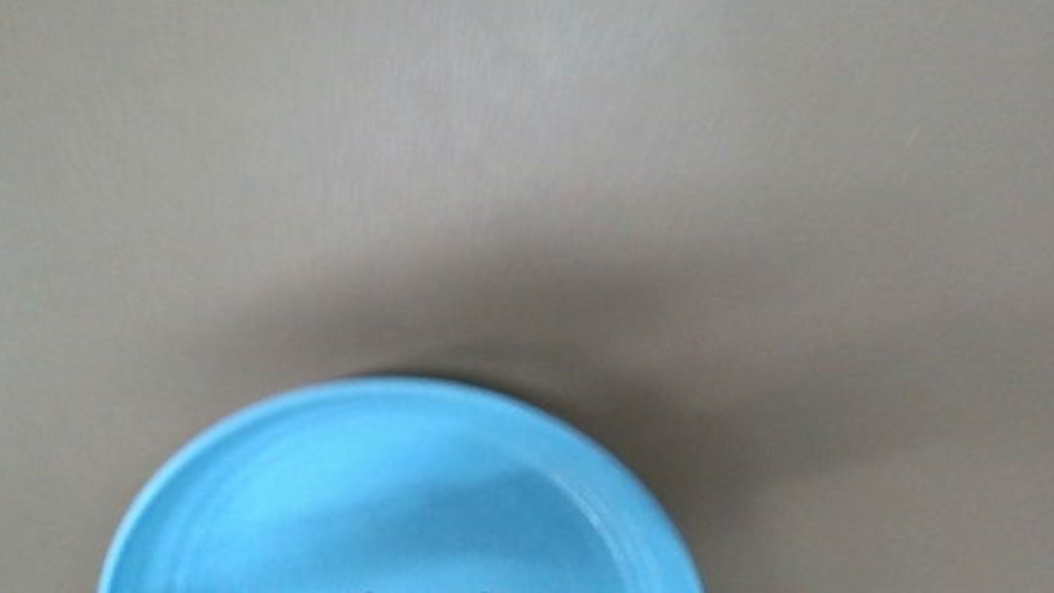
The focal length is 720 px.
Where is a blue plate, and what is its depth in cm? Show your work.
Pixel: (419, 490)
Edge pixels: (109, 551), (679, 541)
Size in pixels = sqrt((679 - 109)**2 + (551 - 541)**2) = 570 px
Physical size ~ 17.6 cm
Distance from the camera = focal length * physical size / size in pixels = 720 * 17.6 / 570 = 22.2 cm
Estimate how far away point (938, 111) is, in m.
0.206
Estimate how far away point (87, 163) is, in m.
0.219
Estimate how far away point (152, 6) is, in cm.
20.8
